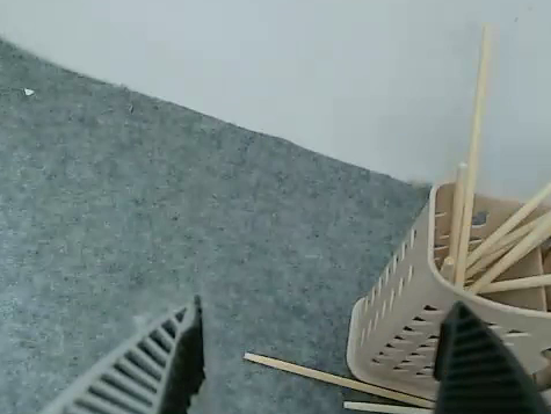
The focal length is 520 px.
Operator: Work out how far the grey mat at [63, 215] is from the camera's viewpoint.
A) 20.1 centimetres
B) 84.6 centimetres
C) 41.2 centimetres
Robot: C
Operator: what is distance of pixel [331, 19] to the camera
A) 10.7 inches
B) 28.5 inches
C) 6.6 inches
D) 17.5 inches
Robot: D
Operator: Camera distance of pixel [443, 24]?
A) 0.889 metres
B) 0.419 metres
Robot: B
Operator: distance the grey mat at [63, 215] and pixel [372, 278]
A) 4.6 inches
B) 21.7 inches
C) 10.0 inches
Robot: C
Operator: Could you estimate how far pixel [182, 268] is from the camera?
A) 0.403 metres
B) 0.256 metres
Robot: A
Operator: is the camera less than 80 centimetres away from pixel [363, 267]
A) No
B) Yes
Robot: B
